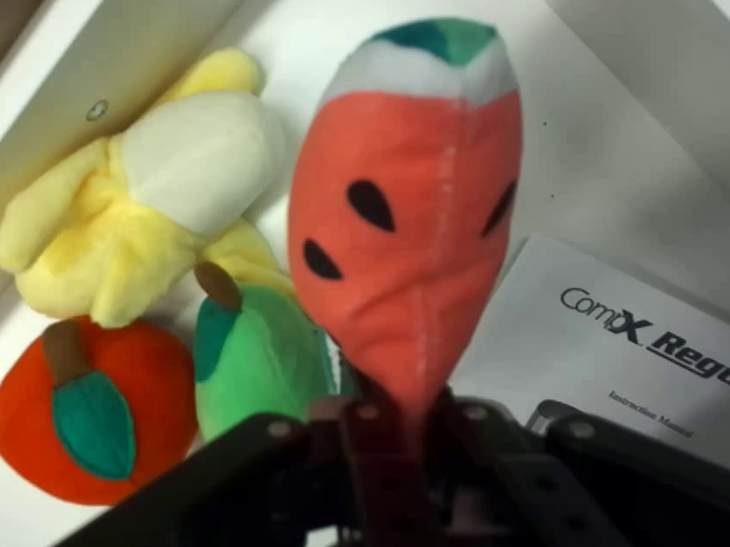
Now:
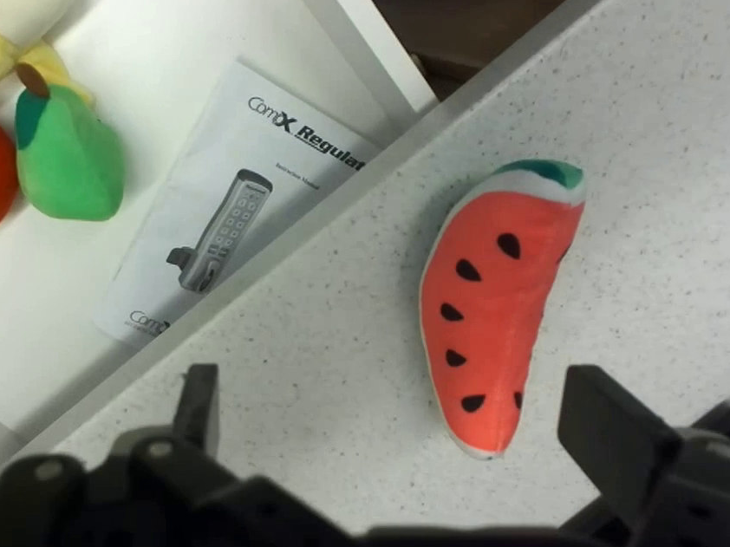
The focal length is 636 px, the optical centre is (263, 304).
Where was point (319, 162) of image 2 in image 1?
[695, 393]
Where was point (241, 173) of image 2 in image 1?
[544, 407]
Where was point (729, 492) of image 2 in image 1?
on the gripper
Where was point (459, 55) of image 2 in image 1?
out of view
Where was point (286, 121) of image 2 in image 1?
[631, 325]
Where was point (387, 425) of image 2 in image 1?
out of view
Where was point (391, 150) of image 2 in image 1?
out of view
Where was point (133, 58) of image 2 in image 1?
hidden
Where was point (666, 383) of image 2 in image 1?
out of view
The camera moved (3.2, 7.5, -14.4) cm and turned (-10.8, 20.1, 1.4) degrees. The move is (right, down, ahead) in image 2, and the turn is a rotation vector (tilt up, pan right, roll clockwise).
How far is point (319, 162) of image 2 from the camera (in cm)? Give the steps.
In image 1: (695, 393)
Lens distortion: small
With the camera's turn undone = (695, 393) rotated by (10.8, -20.1, -1.4) degrees = (421, 261)
Disparity in x = 421 - 319 = 102 px
Pixels from centre = 421 - 263 = 158 px
Depth = (focal length · move right - pixels from centre · move ahead) / disparity = (636 · 3.2 - 158 · (-14.4)) / 102 = (2035.2 - (-2275.2)) / 102 = 4310.4 / 102 = 42.3 cm
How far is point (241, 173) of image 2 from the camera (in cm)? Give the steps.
In image 1: (544, 407)
Lens distortion: small
With the camera's turn undone = (544, 407) rotated by (10.8, -20.1, -1.4) degrees = (303, 278)
Disparity in y = 278 - 173 = 105 px
Pixels from centre = 278 - 304 = -26 px
Depth = (focal length · move down - pixels from centre · move ahead) / disparity = (636 · 7.5 - (-26) · (-14.4)) / 105 = (4770 - 374.4) / 105 = 4395.6 / 105 = 41.9 cm
